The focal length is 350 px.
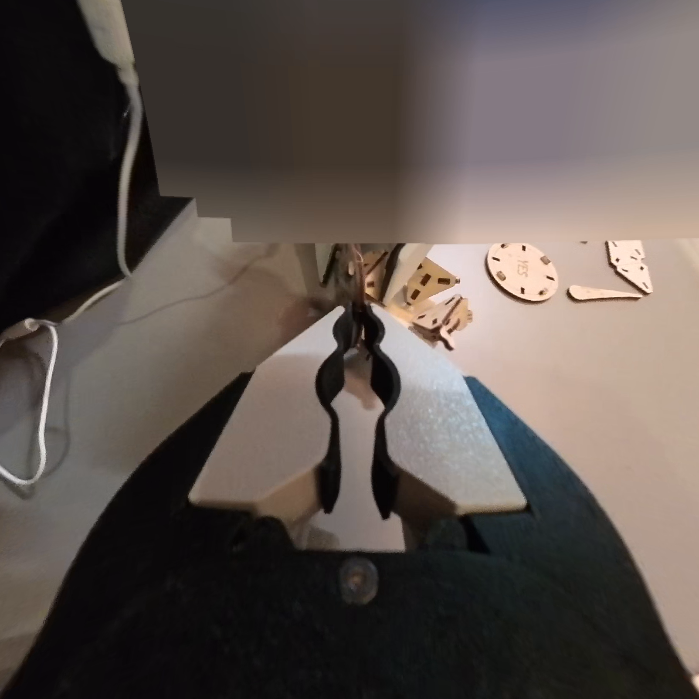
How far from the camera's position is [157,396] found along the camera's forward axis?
165 millimetres

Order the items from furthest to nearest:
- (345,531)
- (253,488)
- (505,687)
(345,531) > (253,488) > (505,687)

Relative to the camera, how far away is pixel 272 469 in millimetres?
71

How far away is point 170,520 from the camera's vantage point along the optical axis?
63 millimetres

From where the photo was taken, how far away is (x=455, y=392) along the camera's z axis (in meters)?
0.089

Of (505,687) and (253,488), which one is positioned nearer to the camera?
(505,687)

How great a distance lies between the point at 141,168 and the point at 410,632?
0.753 ft

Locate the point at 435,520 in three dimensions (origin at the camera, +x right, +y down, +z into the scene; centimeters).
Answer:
(1.6, 3.2, 6.8)

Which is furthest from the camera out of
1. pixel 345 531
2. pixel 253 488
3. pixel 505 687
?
pixel 345 531

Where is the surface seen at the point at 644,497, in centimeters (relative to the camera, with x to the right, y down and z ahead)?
(15.5, 7.7, 18.3)

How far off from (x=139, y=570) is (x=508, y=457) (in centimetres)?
6.8

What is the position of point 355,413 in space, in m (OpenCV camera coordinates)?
(0.003, 0.031, 0.177)

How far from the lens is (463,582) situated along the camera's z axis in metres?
0.051

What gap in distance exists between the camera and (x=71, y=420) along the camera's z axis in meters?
0.154

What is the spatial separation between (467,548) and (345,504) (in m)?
0.108

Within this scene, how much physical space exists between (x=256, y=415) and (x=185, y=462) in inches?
0.67

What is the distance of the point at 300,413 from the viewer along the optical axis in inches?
3.28

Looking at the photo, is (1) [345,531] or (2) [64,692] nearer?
(2) [64,692]

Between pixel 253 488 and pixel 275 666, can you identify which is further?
pixel 253 488

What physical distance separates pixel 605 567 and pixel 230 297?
186mm

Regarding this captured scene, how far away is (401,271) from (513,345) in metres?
0.098

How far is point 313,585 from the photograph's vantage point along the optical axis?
0.166 feet

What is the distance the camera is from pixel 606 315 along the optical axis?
9.38 inches
